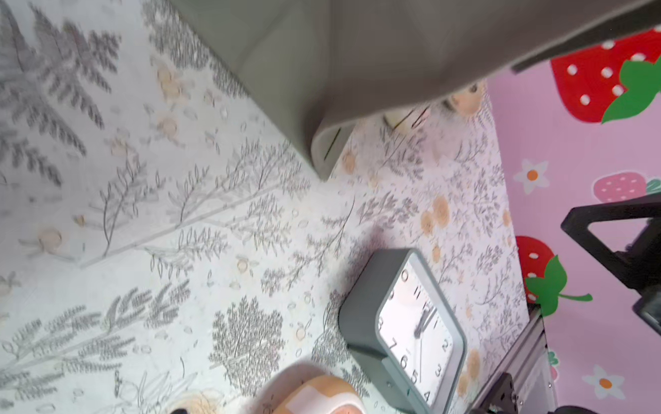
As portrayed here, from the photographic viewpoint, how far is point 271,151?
0.26 metres

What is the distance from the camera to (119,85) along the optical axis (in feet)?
0.65

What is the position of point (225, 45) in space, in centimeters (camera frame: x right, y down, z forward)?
(-7.1, -10.1, 23.6)

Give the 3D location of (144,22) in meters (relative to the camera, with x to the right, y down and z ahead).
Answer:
(-0.113, -0.104, 0.213)

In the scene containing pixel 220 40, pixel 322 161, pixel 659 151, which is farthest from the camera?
pixel 659 151

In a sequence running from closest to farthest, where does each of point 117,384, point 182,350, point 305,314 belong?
1. point 117,384
2. point 182,350
3. point 305,314

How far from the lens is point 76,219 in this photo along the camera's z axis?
17.5cm

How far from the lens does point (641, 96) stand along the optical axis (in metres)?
0.51

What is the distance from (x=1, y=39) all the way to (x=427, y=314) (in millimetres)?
344

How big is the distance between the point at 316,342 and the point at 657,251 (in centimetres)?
23.4

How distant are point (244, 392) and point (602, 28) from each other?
272 millimetres

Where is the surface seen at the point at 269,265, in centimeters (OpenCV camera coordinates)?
(-4.5, 4.1, 24.8)

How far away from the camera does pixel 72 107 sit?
7.15 inches

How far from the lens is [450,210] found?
43.9cm

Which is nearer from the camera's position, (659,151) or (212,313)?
(212,313)

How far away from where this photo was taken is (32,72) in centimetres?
17.3

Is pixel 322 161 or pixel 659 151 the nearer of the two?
pixel 322 161

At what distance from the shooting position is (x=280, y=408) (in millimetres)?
224

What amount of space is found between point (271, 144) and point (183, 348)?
0.15 meters

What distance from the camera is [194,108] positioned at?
0.23 m

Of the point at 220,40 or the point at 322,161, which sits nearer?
the point at 220,40

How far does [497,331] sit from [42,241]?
1.753 ft

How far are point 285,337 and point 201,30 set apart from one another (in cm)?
20.7
